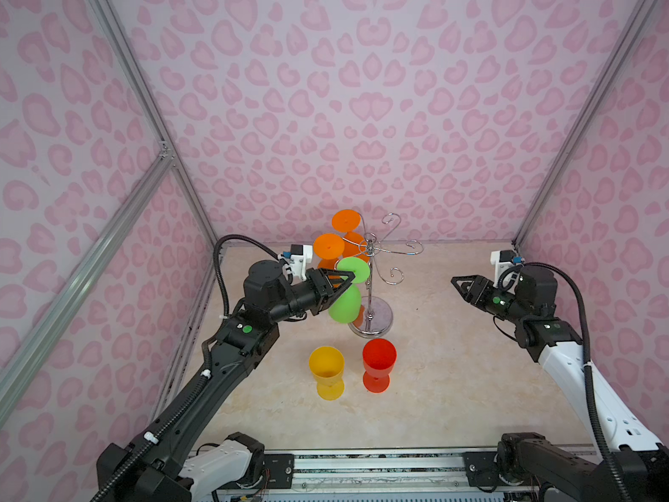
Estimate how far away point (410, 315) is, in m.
1.028
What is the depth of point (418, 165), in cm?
102.6
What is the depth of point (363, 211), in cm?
115.9
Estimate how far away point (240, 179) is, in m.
1.047
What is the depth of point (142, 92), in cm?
80.9
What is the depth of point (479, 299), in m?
0.686
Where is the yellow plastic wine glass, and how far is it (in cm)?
(327, 365), 79.6 cm
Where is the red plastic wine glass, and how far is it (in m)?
(379, 356), 0.764 m
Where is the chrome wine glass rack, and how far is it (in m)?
(372, 321), 1.014 m
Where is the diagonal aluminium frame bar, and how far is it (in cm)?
(102, 252), 67.2 cm
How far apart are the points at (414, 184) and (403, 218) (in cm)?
14.9
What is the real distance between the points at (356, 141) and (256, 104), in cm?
29.8
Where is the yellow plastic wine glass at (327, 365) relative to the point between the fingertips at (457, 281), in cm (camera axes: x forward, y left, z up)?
0.4, 32.7, -21.0
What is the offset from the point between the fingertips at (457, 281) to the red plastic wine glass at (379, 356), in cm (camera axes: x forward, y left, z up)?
-2.8, 19.9, -17.9
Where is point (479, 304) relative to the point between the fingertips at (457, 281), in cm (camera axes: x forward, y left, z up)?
-9.7, -1.4, -4.7
